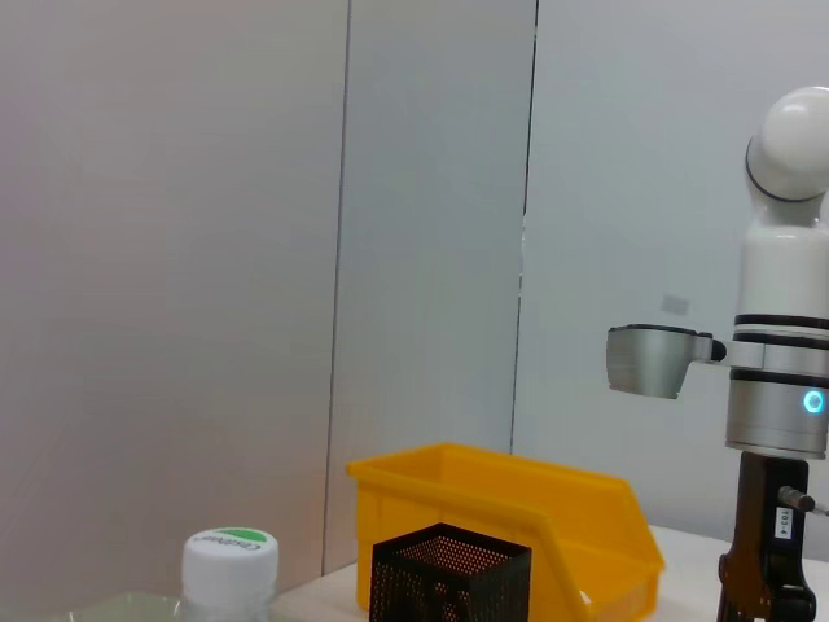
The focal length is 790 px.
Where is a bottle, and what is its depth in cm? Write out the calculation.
Position in the image: (228, 564)
Opposite edges: (183, 574), (276, 574)
Span in pixels = 276 − 183 = 93 px
Real span ≈ 3.1 cm
Distance from the camera = focal length × real span / span in pixels = 790 × 3.1 / 93 = 26.3 cm
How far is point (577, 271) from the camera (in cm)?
103.0
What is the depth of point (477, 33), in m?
0.911
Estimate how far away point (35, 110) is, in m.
0.459
